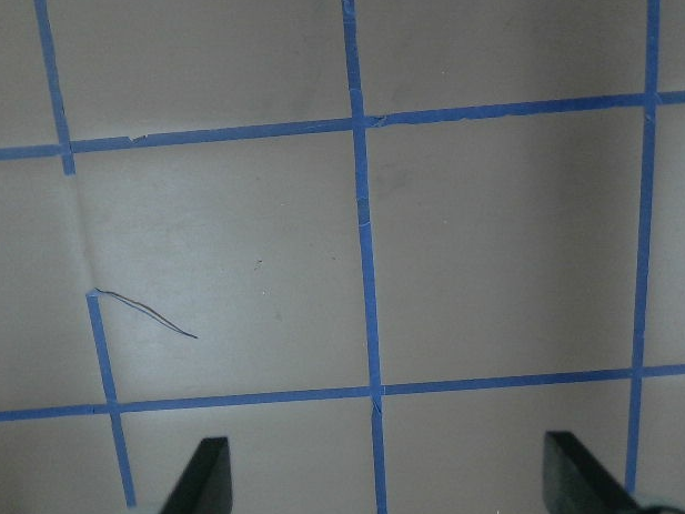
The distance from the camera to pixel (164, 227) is 448 mm.
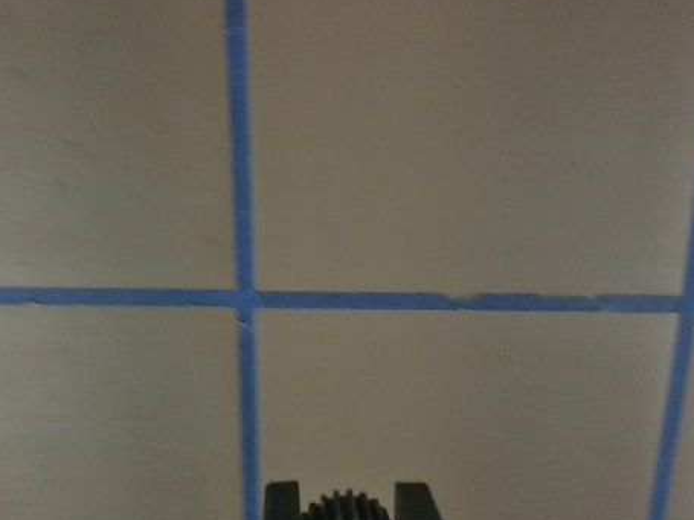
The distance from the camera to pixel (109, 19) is 339 mm.
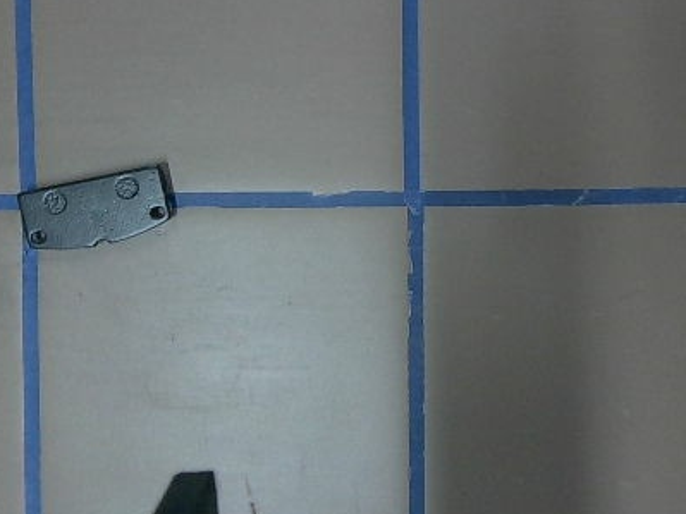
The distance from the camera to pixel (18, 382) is 520 mm.
